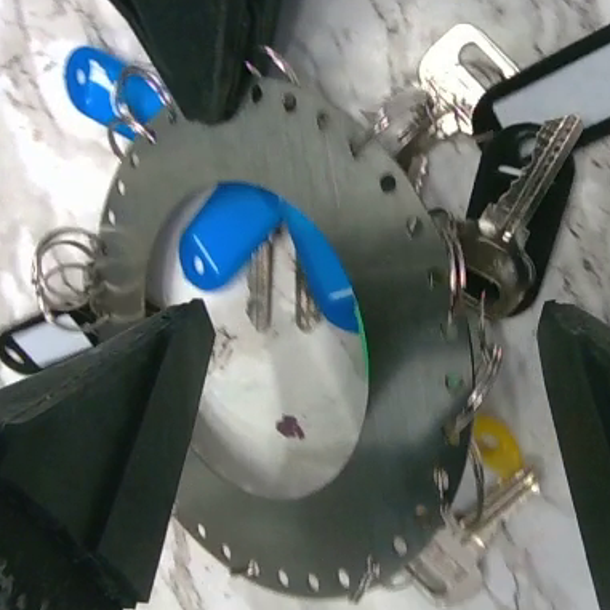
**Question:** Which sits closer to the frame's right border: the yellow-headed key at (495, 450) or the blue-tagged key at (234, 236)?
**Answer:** The yellow-headed key

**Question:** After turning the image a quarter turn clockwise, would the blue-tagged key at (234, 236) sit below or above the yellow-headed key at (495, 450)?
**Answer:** Above

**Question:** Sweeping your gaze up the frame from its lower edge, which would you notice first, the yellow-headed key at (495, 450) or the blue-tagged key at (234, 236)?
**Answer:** The yellow-headed key

